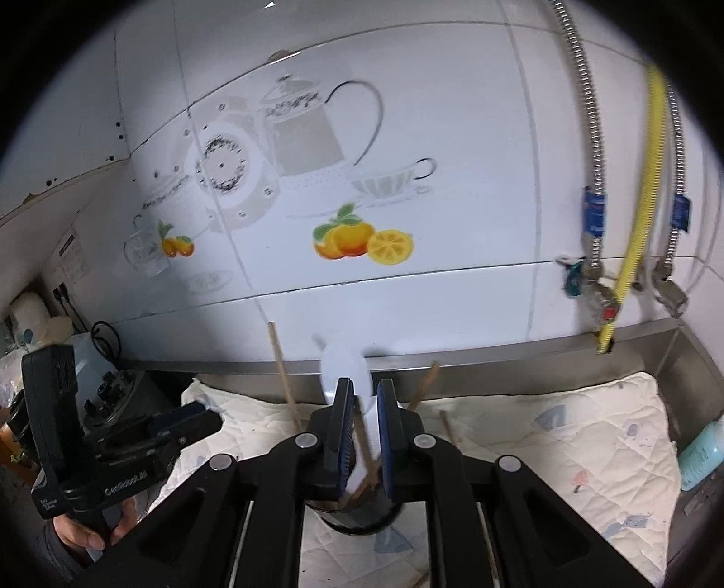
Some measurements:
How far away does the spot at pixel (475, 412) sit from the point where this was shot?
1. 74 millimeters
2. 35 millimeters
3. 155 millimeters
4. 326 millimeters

4

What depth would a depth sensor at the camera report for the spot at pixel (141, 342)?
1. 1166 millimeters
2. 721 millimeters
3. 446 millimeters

3

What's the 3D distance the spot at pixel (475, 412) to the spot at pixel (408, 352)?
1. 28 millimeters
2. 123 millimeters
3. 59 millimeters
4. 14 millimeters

2

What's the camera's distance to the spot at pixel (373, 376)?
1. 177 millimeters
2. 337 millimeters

2

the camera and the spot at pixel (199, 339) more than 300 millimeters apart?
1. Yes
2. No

1

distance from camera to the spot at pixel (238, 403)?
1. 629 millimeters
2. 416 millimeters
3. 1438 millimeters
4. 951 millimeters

2

